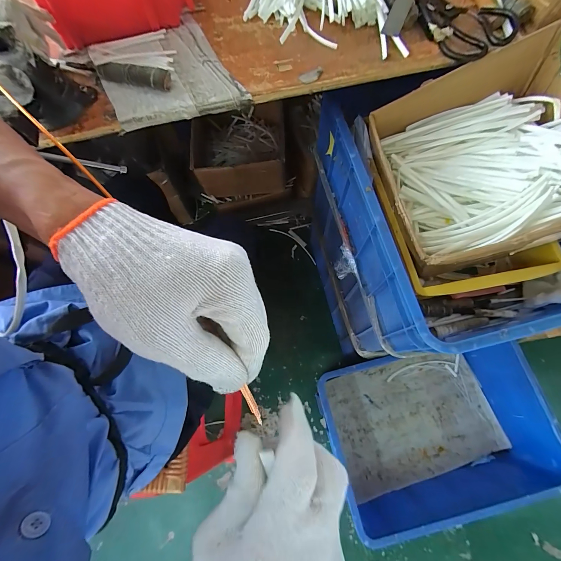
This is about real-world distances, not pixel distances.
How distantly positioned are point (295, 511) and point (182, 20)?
0.723 meters

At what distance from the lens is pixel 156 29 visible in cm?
49.9

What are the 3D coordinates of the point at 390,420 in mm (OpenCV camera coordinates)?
(394, 502, 991)

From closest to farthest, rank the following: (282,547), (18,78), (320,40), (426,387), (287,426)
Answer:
(282,547) → (287,426) → (18,78) → (320,40) → (426,387)

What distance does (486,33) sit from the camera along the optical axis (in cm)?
50.8

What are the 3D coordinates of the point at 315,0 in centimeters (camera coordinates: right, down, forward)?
(6.5, -51.6, 50.9)

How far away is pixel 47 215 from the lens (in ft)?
0.483

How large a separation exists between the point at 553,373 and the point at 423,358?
1.682ft

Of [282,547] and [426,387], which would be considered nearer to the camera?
[282,547]

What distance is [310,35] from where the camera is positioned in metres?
0.495

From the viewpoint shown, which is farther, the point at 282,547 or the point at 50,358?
the point at 50,358

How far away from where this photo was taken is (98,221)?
0.490ft

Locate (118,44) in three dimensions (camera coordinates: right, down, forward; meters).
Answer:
(-0.283, -0.413, 0.483)

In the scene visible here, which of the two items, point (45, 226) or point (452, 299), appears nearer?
point (45, 226)

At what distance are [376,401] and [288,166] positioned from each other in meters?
0.932

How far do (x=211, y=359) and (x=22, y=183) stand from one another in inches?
5.75

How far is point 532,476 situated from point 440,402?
0.925ft

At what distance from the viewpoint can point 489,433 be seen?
38.05 inches

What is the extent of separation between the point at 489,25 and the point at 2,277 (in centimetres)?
137.9

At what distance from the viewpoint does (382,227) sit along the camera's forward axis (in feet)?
1.561

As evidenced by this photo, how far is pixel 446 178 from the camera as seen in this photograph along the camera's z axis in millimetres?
549

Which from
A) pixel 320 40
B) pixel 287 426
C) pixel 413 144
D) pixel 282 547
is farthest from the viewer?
pixel 413 144

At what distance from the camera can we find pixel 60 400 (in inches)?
11.58
